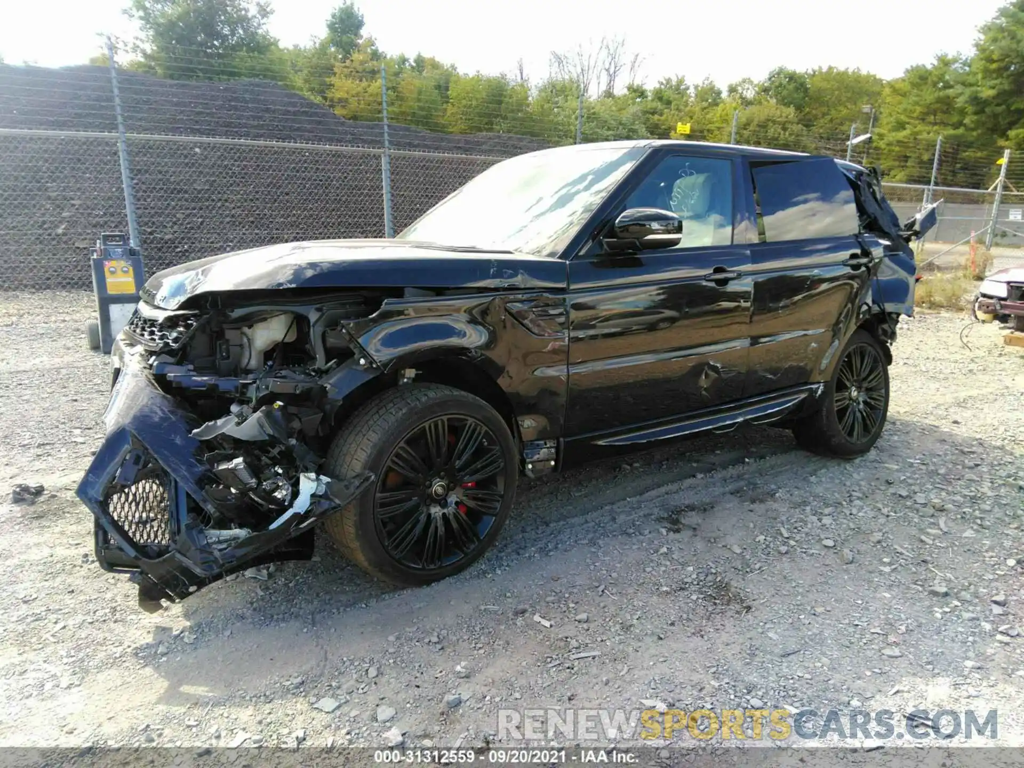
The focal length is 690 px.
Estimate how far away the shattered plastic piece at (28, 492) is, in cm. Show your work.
Edge pixels: (11, 492), (44, 492)
Physical size ≈ 17.5 cm
Size in pixels = 44 - 11 = 33 px
Depth = focal length · physical size / size in pixels = 690 · 17.5 / 33 = 365.9 cm
